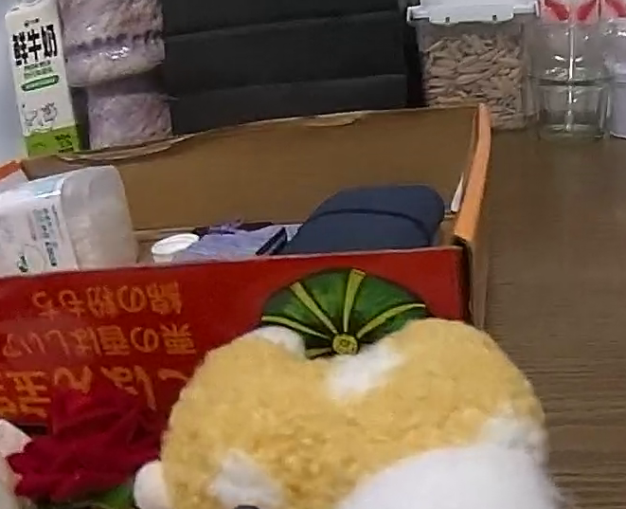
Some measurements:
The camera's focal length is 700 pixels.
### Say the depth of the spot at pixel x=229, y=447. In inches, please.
6.8in

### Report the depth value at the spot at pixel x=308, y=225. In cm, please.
35.2cm

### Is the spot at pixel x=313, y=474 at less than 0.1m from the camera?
No

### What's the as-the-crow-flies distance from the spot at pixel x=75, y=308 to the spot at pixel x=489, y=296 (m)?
0.189m

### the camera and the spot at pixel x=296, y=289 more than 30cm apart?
No

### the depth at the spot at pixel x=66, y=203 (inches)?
15.7in

